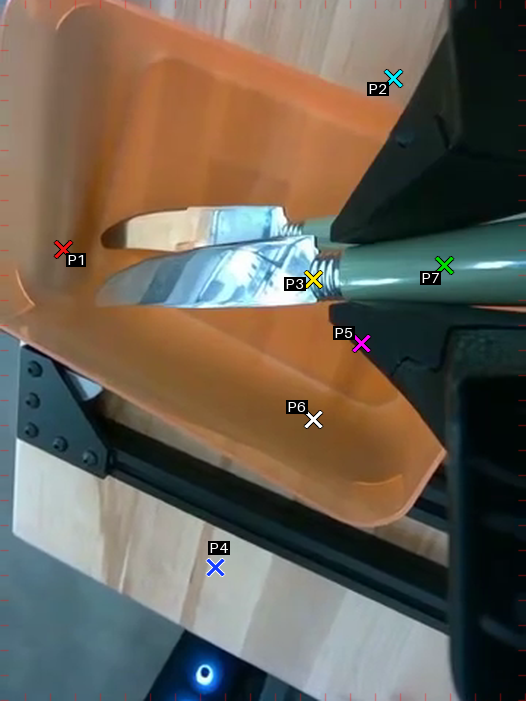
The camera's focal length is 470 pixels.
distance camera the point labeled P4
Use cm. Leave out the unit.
29
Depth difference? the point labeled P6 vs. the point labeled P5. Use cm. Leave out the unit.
12
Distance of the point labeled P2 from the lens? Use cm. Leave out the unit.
17
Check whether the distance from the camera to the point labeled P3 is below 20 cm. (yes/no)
yes
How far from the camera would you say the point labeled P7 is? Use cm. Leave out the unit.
8
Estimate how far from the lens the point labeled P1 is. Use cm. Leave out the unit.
21
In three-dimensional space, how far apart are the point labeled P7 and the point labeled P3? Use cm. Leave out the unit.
3
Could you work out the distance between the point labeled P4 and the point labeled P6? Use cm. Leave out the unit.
14
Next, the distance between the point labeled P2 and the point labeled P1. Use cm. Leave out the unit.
16
